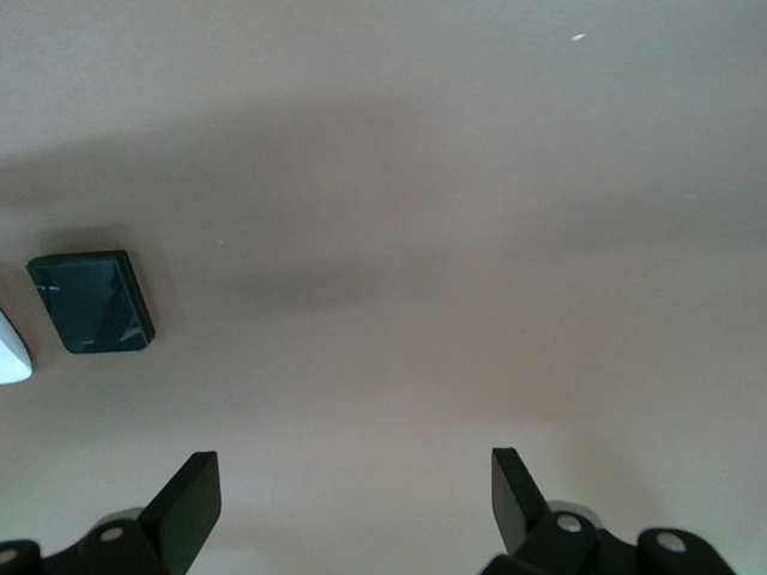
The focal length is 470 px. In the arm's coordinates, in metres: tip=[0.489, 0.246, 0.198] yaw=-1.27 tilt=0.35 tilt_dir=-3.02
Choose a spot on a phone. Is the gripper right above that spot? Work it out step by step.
Phone: pixel (91, 300)
Going straight down, the gripper lands at: (386, 248)
Gap right in the picture ≈ -0.227 m
Gap up in the picture ≈ -0.039 m
Picture right, in the arm's axes = (cos(yaw), sin(yaw)) = (cos(-1.27), sin(-1.27)) = (0.296, -0.955)
Picture up, in the arm's axes = (-sin(yaw), cos(yaw)) = (0.955, 0.296)
Move = gap right · picture right + gap up · picture up = -0.227 · (0.296, -0.955) + (-0.039) · (0.955, 0.296) = (-0.104, 0.205) m
New position = tip + move = (0.489, 0.246) + (-0.104, 0.205) = (0.385, 0.451) m
Distance to move = √((-0.104)² + 0.205²) = 0.230 m
Lined up (within 0.02 m)? 0.230 ≥ 0.02, so no
